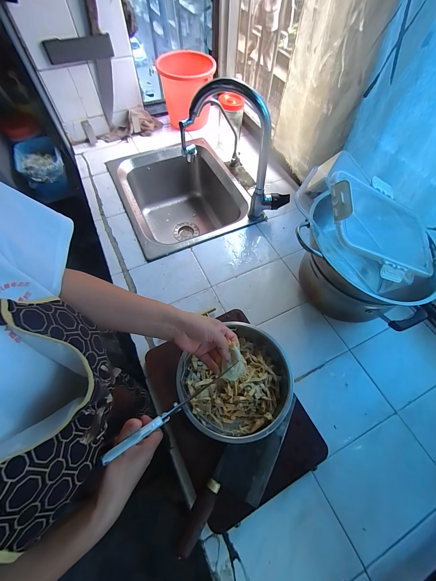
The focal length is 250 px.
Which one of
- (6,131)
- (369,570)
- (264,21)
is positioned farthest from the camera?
(6,131)

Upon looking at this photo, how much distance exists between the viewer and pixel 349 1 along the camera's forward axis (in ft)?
1.564

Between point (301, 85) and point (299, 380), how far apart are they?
0.760 metres

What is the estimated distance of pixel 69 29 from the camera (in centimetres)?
71.3

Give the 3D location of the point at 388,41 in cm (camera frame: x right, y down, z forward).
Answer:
(31.9, -46.8, 46.0)

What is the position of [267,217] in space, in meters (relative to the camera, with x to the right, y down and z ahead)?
(0.158, -0.235, 0.785)

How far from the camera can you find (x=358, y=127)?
58.6 centimetres

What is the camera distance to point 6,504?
21.7cm

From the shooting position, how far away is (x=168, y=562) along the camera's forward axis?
888 mm

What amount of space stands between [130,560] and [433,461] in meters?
1.061

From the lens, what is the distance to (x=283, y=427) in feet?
1.559

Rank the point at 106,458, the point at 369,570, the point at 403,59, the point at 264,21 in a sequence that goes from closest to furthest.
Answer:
1. the point at 106,458
2. the point at 369,570
3. the point at 403,59
4. the point at 264,21

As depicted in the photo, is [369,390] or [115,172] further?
[115,172]

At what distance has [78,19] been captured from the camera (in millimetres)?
712

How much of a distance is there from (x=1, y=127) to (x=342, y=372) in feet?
4.689

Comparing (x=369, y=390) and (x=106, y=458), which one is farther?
(x=369, y=390)

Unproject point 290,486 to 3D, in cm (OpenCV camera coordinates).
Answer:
(13.3, 36.0, 45.0)

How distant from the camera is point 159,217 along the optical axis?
1045 mm

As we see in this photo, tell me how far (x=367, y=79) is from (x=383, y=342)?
0.580m

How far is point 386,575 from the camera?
1.285ft

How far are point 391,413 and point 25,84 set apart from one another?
162.3cm

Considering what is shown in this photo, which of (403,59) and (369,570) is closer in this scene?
(369,570)

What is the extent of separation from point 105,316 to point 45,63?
886 mm
